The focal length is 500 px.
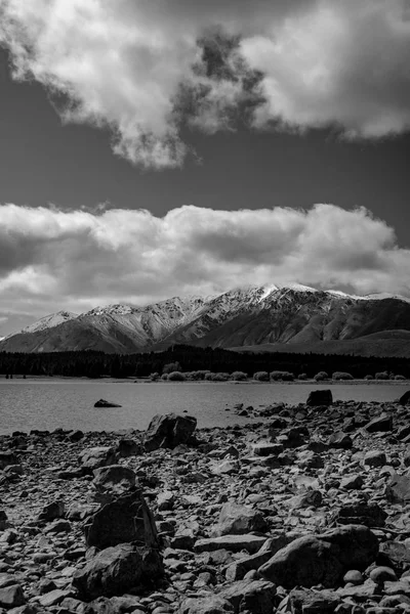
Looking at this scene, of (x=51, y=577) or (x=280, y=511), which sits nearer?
(x=51, y=577)

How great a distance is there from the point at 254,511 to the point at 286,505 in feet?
5.68

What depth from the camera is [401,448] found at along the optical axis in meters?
21.8

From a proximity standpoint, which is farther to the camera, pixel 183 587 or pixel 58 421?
pixel 58 421

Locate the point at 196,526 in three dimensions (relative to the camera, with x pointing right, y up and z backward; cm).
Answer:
(-20, -512, -1157)

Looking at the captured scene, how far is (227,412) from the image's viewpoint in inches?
2379

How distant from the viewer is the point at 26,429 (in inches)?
1751

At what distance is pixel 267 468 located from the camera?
732 inches

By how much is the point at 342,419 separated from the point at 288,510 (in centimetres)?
3045

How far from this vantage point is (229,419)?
52.8 metres

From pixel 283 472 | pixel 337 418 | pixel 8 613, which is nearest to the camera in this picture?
pixel 8 613

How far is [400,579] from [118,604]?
14.4 ft

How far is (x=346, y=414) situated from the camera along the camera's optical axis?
43.8 m

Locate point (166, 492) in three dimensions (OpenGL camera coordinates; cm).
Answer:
(-118, -570, -1523)

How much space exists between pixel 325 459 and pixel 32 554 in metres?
13.1

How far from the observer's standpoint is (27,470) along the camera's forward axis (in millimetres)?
21297

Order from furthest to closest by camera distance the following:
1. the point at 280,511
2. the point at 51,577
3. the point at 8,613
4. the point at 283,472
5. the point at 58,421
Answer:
the point at 58,421, the point at 283,472, the point at 280,511, the point at 51,577, the point at 8,613

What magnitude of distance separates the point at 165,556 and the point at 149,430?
21.4 m

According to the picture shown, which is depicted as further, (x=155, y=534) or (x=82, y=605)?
(x=155, y=534)

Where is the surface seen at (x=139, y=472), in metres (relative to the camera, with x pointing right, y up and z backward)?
(-2.54, -6.45, -19.34)

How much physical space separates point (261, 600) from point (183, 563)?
2503mm

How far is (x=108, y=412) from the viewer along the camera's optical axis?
2366 inches

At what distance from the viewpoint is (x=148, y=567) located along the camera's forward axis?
27.8 ft
